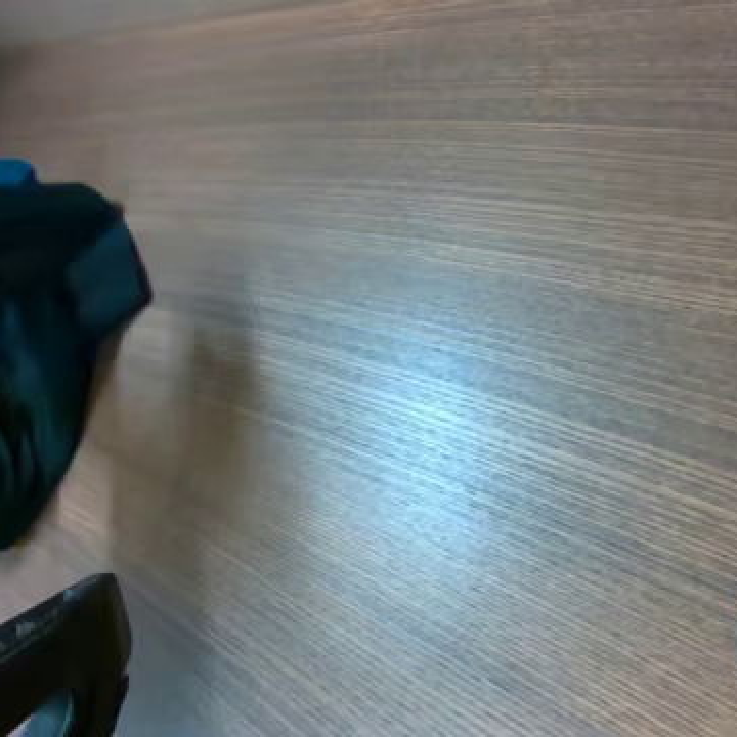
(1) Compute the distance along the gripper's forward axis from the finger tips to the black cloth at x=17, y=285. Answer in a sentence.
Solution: It's 0.338 m.
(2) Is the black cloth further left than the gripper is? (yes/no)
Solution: yes
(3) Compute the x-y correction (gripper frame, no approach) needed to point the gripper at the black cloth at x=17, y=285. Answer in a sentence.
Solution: Shift 0.284 m to the left and 0.059 m down.
